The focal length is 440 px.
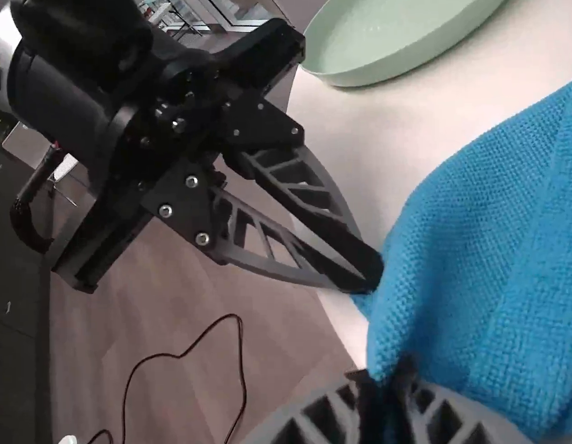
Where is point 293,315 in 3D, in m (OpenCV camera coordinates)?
(0.014, 0.284, 1.371)

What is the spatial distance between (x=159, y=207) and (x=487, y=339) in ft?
0.441

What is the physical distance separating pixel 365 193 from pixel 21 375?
2467mm

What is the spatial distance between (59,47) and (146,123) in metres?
0.043

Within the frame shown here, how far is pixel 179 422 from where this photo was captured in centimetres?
143.0

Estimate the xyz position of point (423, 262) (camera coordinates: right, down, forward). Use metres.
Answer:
(0.044, 0.013, 0.140)

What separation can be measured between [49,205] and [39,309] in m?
1.641

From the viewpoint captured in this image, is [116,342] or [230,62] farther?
[116,342]

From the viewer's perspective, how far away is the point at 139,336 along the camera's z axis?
1.919 metres

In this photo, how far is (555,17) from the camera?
211 millimetres

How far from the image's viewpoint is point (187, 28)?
4905 mm

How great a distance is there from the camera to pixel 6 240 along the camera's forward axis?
311.1 cm

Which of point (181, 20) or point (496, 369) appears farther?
point (181, 20)

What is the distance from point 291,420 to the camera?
0.285 feet

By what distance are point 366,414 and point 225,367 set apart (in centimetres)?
143.4

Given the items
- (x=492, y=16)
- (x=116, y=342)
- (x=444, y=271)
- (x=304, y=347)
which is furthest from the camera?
(x=116, y=342)

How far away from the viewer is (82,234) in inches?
7.53

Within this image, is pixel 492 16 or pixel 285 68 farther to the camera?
pixel 492 16

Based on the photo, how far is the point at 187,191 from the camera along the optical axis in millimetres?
185

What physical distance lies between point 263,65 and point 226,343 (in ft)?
4.564

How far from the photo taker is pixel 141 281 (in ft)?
7.244

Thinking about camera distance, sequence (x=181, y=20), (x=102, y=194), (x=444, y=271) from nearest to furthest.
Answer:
(x=444, y=271) < (x=102, y=194) < (x=181, y=20)

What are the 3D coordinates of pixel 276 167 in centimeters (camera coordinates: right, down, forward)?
(-0.5, -2.4, 19.3)
